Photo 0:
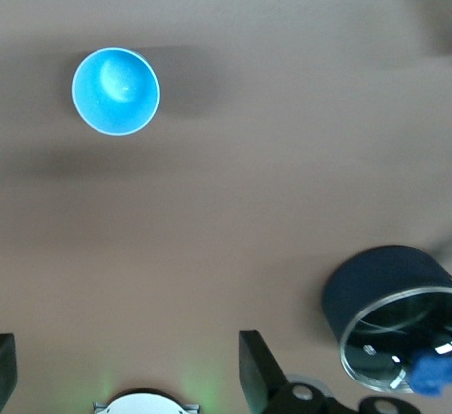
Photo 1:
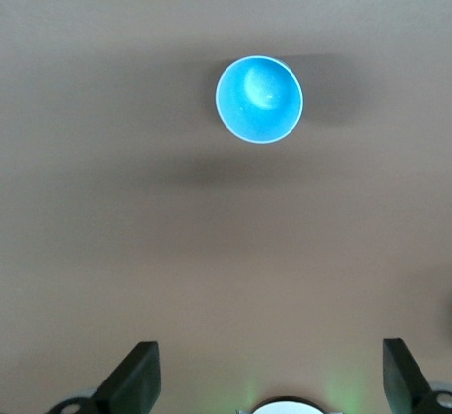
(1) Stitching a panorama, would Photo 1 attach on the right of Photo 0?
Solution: no
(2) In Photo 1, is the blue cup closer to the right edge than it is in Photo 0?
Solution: yes
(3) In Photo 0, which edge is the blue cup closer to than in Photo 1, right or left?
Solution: left
